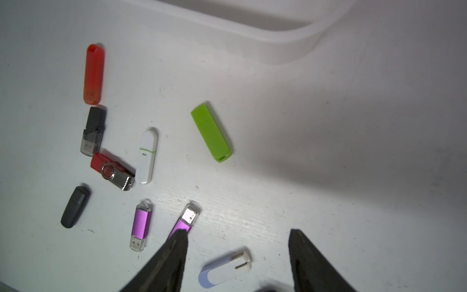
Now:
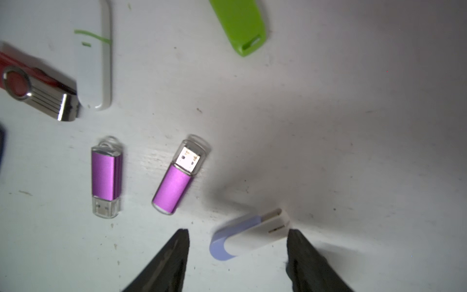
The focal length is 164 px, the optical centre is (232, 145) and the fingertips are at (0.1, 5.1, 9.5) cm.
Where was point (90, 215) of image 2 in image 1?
[127, 248]
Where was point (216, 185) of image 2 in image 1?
[205, 233]
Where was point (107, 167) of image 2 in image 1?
[143, 218]
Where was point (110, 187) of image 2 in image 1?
[142, 230]
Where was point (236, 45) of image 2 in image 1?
[215, 158]
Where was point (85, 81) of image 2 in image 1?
[140, 170]
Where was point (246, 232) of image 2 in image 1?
[222, 266]
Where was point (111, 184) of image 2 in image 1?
[143, 228]
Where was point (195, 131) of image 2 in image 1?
[194, 198]
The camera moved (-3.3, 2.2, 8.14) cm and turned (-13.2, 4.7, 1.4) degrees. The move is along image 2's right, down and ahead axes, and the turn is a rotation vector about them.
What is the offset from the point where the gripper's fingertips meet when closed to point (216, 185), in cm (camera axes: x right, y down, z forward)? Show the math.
In image 1: (205, 233)
Lens distortion: small, but non-square pixels can throw off triangulation
Estimated depth ≈ 11.3 cm
Right of the camera ≈ -1.1 cm
Down from the camera ≈ 2.6 cm
Offset = (right, down, depth) − fingertips = (-1.1, 2.6, 11.3) − (0.1, 5.1, 9.5) = (-1.2, -2.5, 1.8) cm
Between the fingers? no
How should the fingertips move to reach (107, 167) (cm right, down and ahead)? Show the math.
In image 1: (143, 218)
Lens distortion: small
Without the rotation = (143, 218) rotated by (13.2, -4.7, -1.4) degrees = (134, 181)
Shift in x = 134 − 107 = 27 px
Pixels from centre = 134 − 232 = -98 px
Depth = (focal length × move right − pixels from centre × move ahead) ÷ shift = (164 × (-3.3) − (-98) × 8.14) ÷ 27 = (-541.2 − (-797.72)) ÷ 27 = 256.52 ÷ 27 = 9.5 cm
Right of the camera = (x − centre x) × depth ÷ focal length = (107 − 232) × 9.5 ÷ 164 = -7.2 cm
Down from the camera = (y − centre y) × depth ÷ focal length = (167 − 145) × 9.5 ÷ 164 = 1.3 cm
Offset = (right, down, depth) − fingertips = (-7.2, 1.3, 9.5) − (0.1, 5.1, 9.5) = (-7.3, -3.8, 0.0) cm
Between the fingers? no
